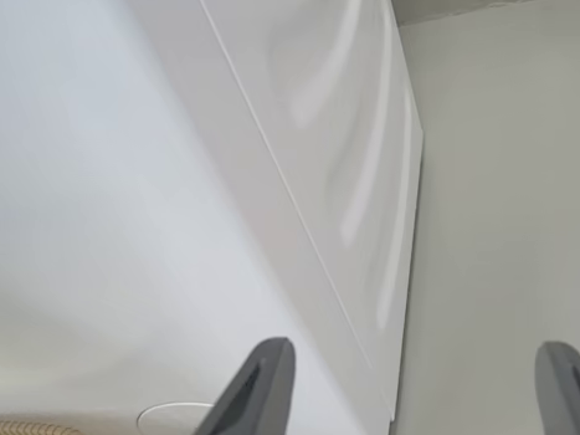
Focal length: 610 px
Say the depth of point (570, 113). No need to be exact.
about 62 centimeters
Is point (492, 205) set back farther from the camera than point (430, 13)?
nope
Which is farther away in this picture, point (174, 358) or point (10, 20)?
point (174, 358)
Looking at this photo, what's the depth of point (148, 364)? No need to be exact.
about 34 centimeters
